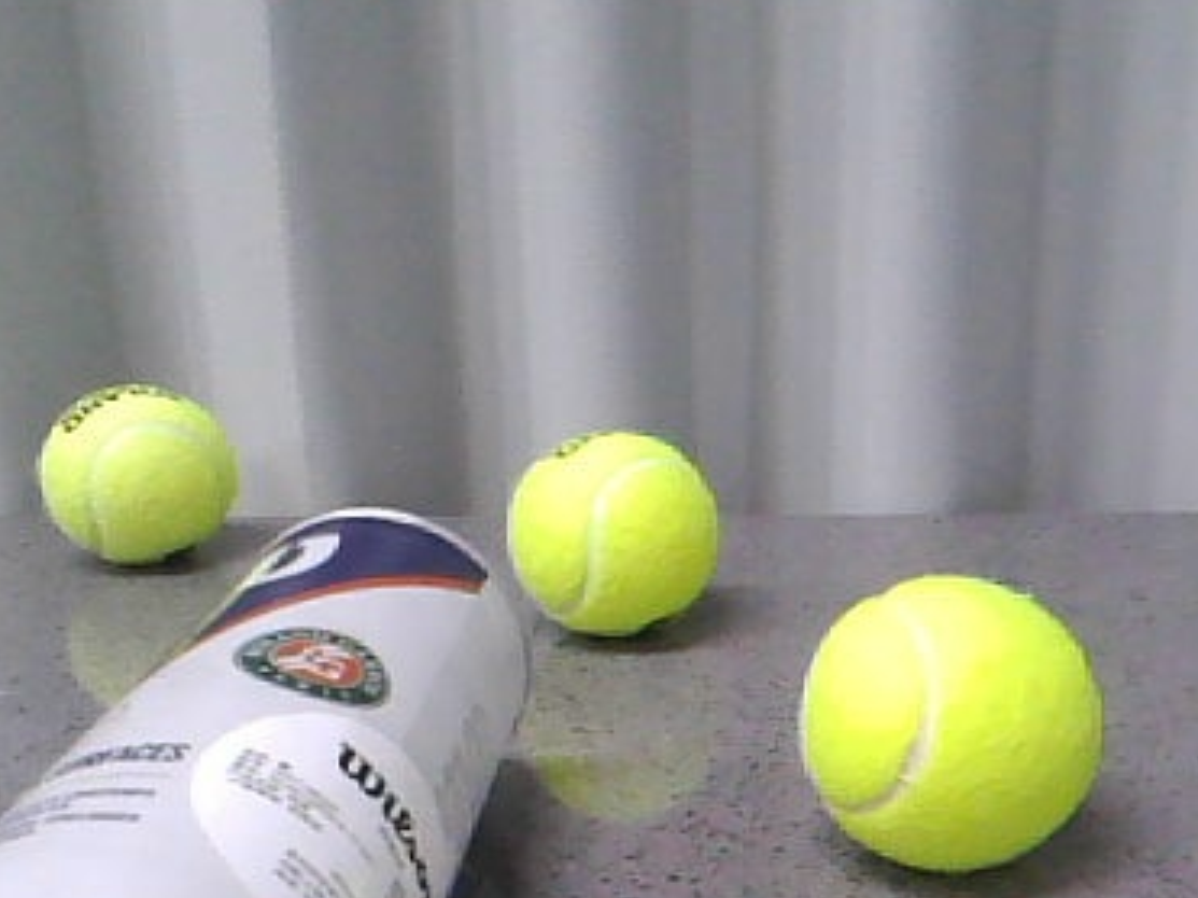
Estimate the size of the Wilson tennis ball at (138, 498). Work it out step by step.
Actual size ~ 6.5 cm
Edge pixels: (138, 386), (138, 563)
Size in the image = 563 - 386 = 177 px
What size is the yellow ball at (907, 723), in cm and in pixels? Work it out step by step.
Actual size ~ 6.4 cm
Edge pixels: (802, 723), (1099, 723)
Size in the image = 1099 - 802 = 297 px
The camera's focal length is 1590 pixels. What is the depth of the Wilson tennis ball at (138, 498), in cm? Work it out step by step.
Depth = focal length * actual size / size in the image = 1590 * 6.5 / 177 = 58.4 cm
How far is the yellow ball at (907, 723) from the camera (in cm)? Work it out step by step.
Depth = focal length * actual size / size in the image = 1590 * 6.4 / 297 = 34.3 cm
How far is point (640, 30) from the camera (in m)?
0.604
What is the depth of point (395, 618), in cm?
32.8
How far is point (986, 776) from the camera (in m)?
0.332
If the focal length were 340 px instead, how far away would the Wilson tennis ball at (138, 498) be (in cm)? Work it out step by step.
Depth = focal length * actual size / size in the image = 340 * 6.5 / 177 = 12.5 cm
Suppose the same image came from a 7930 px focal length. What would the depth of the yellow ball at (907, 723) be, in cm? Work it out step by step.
Depth = focal length * actual size / size in the image = 7930 * 6.4 / 297 = 170.9 cm
